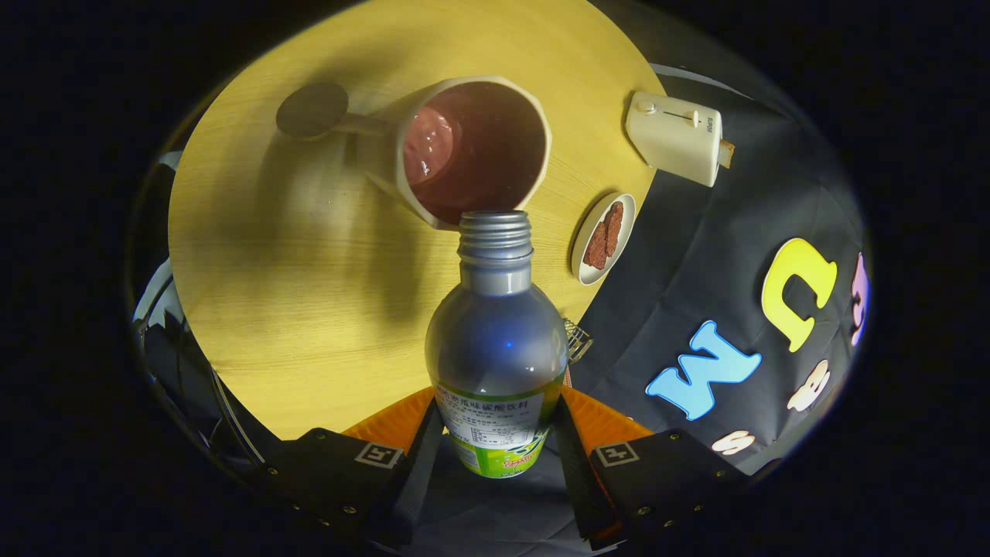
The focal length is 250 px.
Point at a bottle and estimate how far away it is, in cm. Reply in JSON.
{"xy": [496, 337], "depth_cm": 8.7}
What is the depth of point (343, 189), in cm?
17.1
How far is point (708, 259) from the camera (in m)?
0.522
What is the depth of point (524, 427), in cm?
10.1
